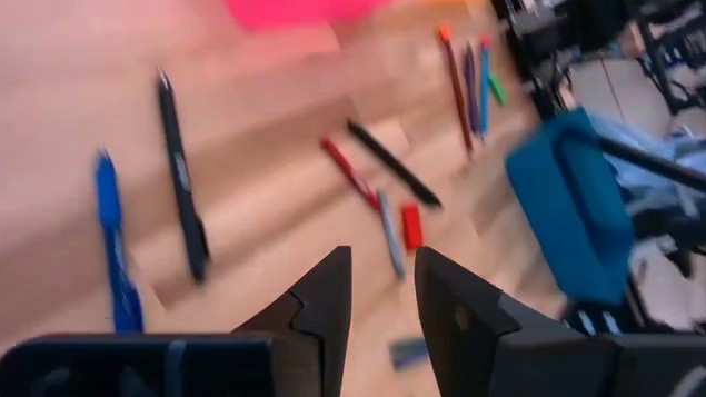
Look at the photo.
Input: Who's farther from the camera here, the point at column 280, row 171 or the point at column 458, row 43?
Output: the point at column 458, row 43
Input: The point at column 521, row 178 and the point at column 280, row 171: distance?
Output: ~35.5 cm
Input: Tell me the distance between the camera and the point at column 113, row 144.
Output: Roughly 22.1 cm from the viewpoint.
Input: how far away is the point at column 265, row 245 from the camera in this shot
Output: It's about 26.7 cm away.
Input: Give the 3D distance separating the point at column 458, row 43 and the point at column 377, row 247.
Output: Just about 32.8 cm.
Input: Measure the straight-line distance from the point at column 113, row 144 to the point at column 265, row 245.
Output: About 11.6 cm, straight-line.
